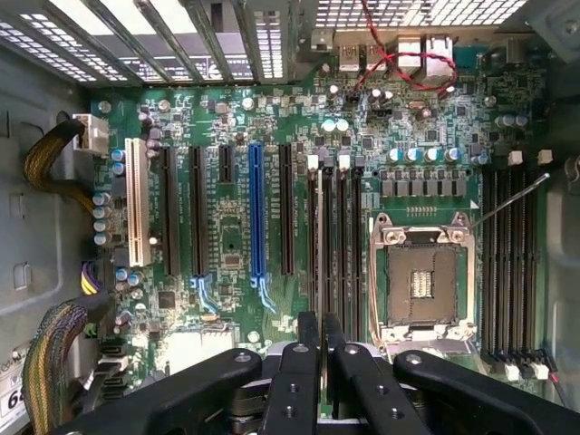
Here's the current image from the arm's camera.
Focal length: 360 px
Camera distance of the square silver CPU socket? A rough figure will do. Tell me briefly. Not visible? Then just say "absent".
Roughly 253 millimetres from the viewpoint.
